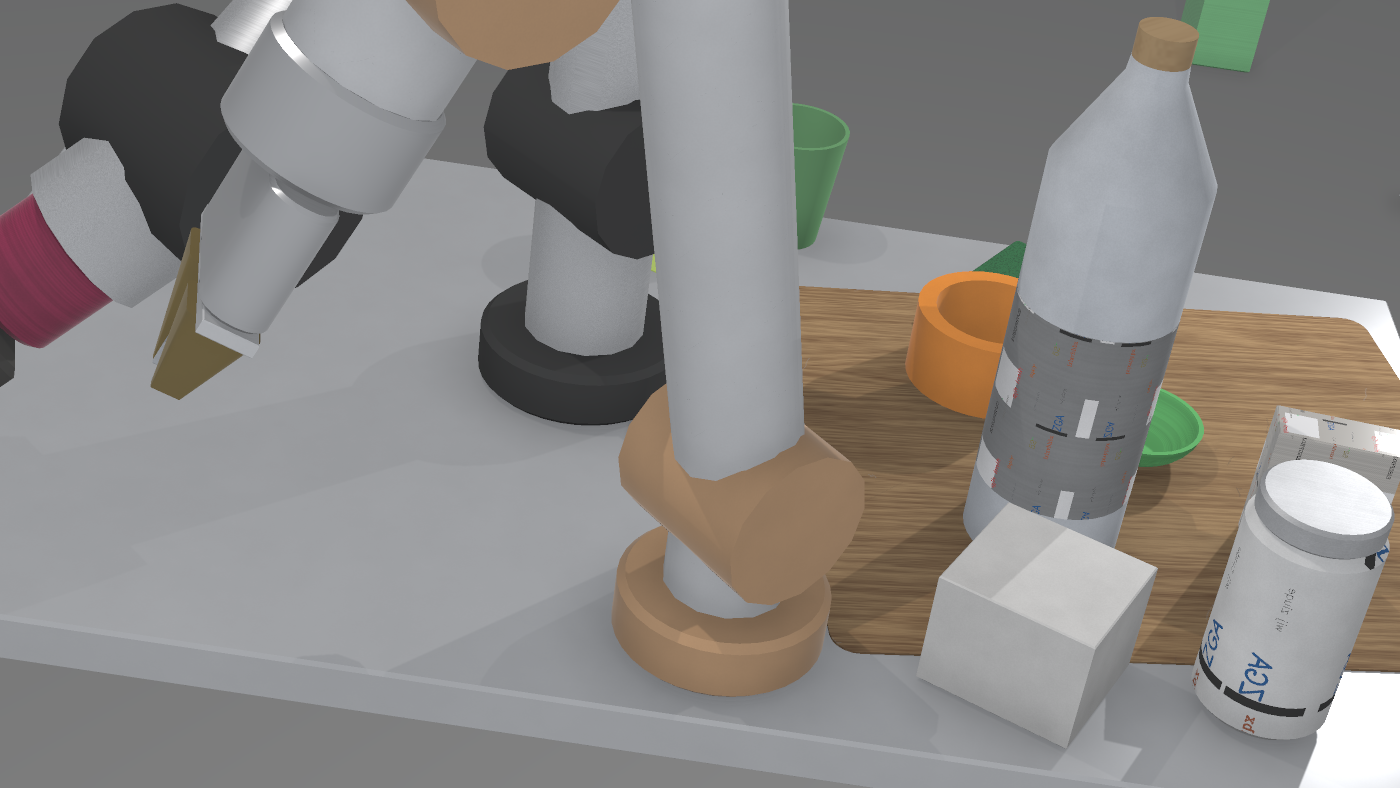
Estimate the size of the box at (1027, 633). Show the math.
Real size ≈ 10.4 cm
Opposite edges: (993, 713), (1073, 531)
Size in pixels = sqrt((1073 - 993)^2 + (713 - 531)^2) = 199 px
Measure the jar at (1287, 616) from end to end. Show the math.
Real size ≈ 14.4 cm
Opposite edges: (1248, 734), (1338, 466)
Size in pixels = sqrt((1338 - 1248)^2 + (734 - 466)^2) = 283 px
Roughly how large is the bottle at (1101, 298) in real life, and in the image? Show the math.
Real size ≈ 27.9 cm
Opposite edges: (1049, 519), (1168, 18)
Size in pixels = sqrt((1168 - 1049)^2 + (519 - 18)^2) = 515 px
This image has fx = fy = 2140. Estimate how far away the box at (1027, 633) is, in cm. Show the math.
Depth = focal length * real size / size in pixels = 2140 * 10.4 / 199 = 111.8 cm
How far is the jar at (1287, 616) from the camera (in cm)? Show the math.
Depth = focal length * real size / size in pixels = 2140 * 14.4 / 283 = 108.9 cm
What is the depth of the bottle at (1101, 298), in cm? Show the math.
Depth = focal length * real size / size in pixels = 2140 * 27.9 / 515 = 115.9 cm
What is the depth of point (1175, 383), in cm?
138.2
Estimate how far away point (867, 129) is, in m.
3.813
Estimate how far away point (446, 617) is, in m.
1.101
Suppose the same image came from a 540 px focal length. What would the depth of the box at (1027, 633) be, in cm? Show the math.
Depth = focal length * real size / size in pixels = 540 * 10.4 / 199 = 28.2 cm
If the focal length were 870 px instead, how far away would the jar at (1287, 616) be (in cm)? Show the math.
Depth = focal length * real size / size in pixels = 870 * 14.4 / 283 = 44.3 cm
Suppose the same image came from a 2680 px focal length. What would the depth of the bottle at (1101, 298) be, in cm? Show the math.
Depth = focal length * real size / size in pixels = 2680 * 27.9 / 515 = 145.2 cm
